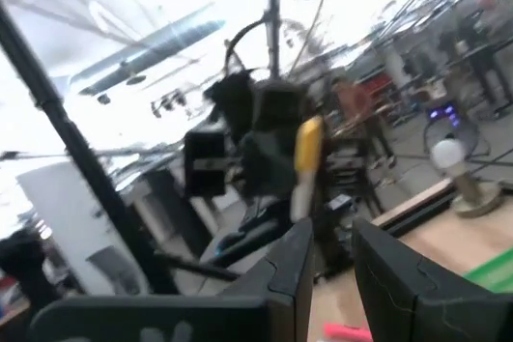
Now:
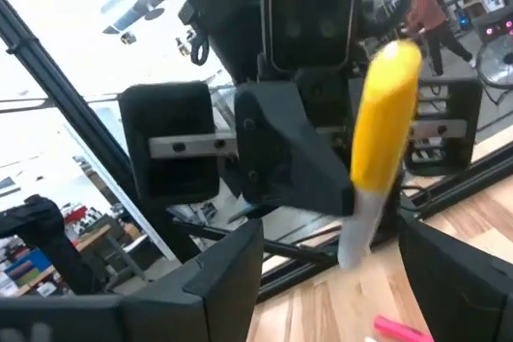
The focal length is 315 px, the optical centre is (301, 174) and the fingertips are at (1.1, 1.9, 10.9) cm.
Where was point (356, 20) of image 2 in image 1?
[305, 106]
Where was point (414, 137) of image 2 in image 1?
[336, 169]
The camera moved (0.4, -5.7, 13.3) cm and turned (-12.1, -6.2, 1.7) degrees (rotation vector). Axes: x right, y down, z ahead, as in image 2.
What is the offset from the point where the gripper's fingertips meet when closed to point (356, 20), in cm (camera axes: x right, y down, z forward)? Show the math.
Match in image 1: (305, 106)
Lens distortion: small, but the shift is too small to rely on once the turn is undone
Depth by eye: about 17.3 cm
Right of the camera = (x - centre x) * depth / focal length = (356 - 301) * 17.3 / 315 = 3.0 cm
Down from the camera = (y - centre y) * depth / focal length = (20 - 174) * 17.3 / 315 = -8.5 cm
Offset = (right, down, depth) - fingertips = (3.0, -8.5, 17.3) - (1.1, 1.9, 10.9) = (1.9, -10.4, 6.4) cm
Between the fingers? no
